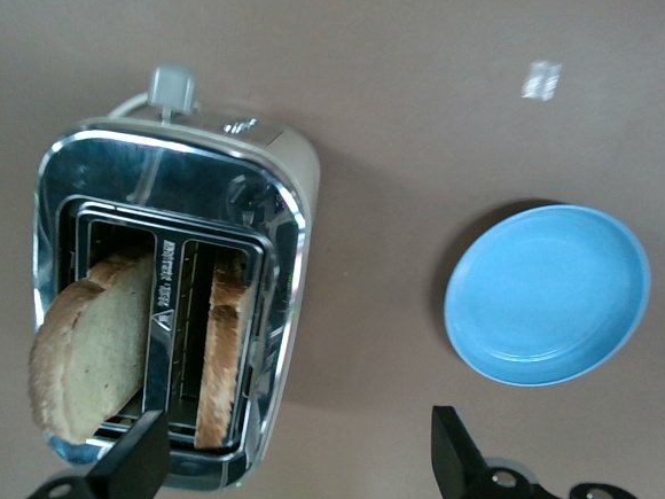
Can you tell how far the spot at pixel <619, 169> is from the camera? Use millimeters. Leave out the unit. 416
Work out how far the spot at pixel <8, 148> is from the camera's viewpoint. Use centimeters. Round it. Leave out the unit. 40
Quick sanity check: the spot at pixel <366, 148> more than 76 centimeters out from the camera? No
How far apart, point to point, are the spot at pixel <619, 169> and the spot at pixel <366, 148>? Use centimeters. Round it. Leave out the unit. 24
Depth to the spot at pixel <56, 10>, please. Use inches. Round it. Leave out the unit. 14
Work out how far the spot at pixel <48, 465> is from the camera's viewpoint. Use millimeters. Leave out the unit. 539
